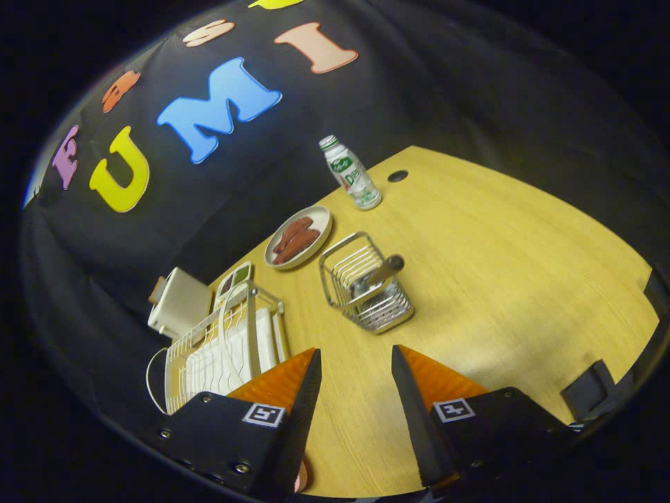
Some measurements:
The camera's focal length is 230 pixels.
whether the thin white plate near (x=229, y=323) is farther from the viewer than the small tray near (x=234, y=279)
no

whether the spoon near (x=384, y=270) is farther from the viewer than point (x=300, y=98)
no

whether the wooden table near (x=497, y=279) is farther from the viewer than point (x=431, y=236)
no

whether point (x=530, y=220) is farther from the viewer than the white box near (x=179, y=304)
no

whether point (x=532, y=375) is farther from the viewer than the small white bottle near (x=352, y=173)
no

